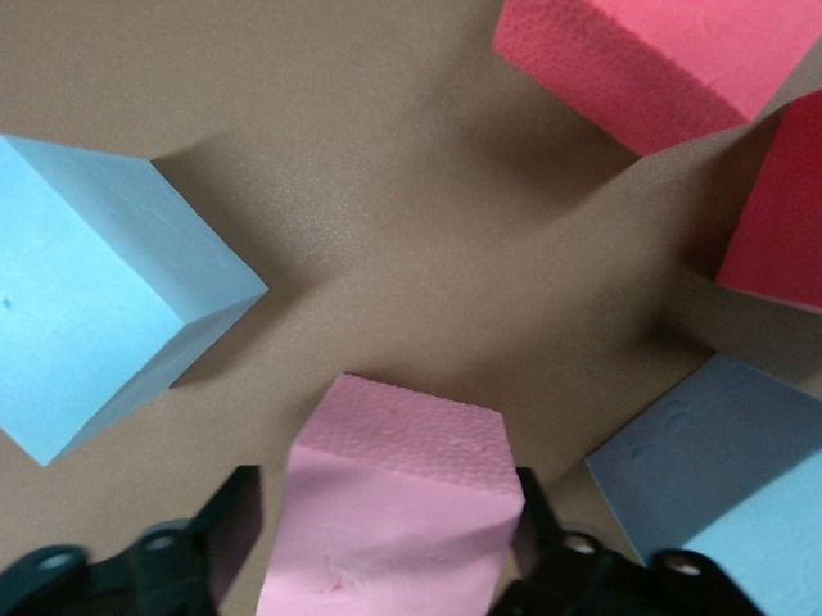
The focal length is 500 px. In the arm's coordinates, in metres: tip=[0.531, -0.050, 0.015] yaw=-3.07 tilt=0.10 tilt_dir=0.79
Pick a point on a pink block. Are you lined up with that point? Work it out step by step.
Pink block: at (397, 515)
Going straight down, the gripper lands at: (383, 501)
Error right in the image ≈ 0.009 m
Error up in the image ≈ 0.017 m (measured parallel to the ground, though from here the point appears below the landing spot)
Image right, in the arm's axes = (cos(yaw), sin(yaw)) = (cos(-3.07), sin(-3.07)) = (-0.997, -0.072)
Image up, in the arm's axes = (-sin(yaw), cos(yaw)) = (0.072, -0.997)
Move = error right × image right + error up × image up = 0.009 × (-0.997, -0.072) + 0.017 × (0.072, -0.997) = (-0.008, -0.018) m
Target = tip + move = (0.531, -0.050) + (-0.008, -0.018) = (0.523, -0.068) m
Length of the move = √((-0.008)² + (-0.018)²) = 0.01970 m
Lined up (within 0.02 m)? 0.01970 < 0.02, so yes
